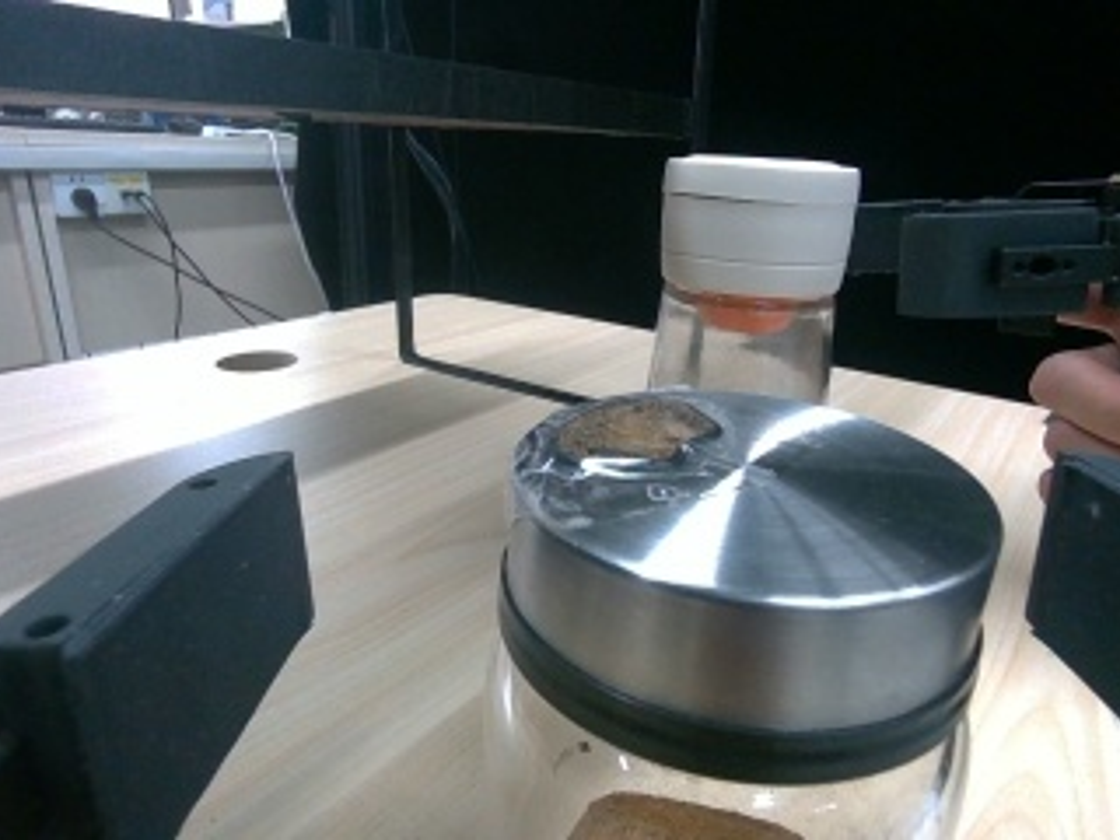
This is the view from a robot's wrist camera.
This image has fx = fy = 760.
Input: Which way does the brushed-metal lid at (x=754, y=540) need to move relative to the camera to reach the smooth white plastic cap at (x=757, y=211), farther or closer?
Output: farther
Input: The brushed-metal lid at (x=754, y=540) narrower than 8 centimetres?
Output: Yes
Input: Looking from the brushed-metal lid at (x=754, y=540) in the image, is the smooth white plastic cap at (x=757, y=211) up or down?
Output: up
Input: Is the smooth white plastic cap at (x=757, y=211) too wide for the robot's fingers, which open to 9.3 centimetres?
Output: No
